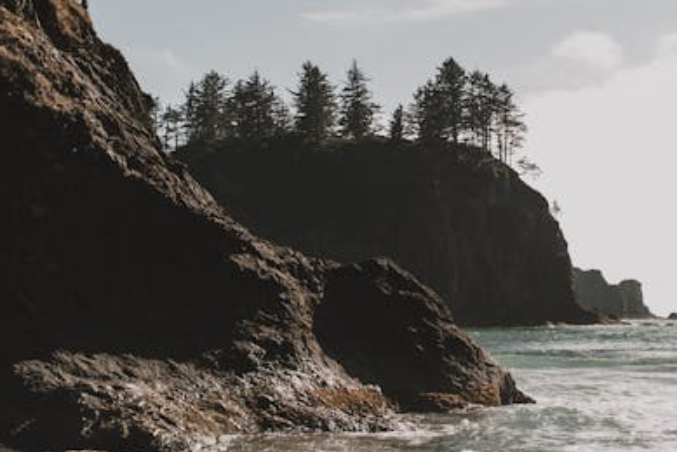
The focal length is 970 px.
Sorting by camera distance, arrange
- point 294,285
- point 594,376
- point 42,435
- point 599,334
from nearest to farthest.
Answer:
point 42,435, point 294,285, point 594,376, point 599,334

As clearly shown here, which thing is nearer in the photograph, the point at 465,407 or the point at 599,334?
the point at 465,407

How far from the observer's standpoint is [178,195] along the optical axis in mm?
18502

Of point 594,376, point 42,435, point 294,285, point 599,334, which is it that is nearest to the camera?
point 42,435

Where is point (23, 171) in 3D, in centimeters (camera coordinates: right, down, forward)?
(-512, -90, 1643)

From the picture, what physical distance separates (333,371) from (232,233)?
3303mm

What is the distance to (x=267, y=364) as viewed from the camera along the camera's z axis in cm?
1777

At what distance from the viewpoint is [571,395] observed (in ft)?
79.0

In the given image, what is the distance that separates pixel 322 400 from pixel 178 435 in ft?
13.4

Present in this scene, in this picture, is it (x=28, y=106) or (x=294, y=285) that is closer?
(x=28, y=106)

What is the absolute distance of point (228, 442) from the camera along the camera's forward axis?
15218 millimetres

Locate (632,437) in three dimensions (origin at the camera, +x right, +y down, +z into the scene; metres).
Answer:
(4.86, 3.50, 15.78)

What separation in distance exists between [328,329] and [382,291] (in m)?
1.79

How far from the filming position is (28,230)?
53.3 ft

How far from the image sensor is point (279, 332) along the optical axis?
60.6 ft

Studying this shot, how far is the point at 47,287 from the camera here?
52.5ft

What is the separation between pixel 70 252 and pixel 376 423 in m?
6.17

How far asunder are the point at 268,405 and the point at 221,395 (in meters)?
0.94

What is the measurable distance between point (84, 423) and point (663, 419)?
10782 millimetres

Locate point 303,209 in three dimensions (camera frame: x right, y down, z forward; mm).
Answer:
(-2780, -1348, 80178)

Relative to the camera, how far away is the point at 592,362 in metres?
37.4

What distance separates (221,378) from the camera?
16985mm

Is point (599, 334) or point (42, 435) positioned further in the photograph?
point (599, 334)
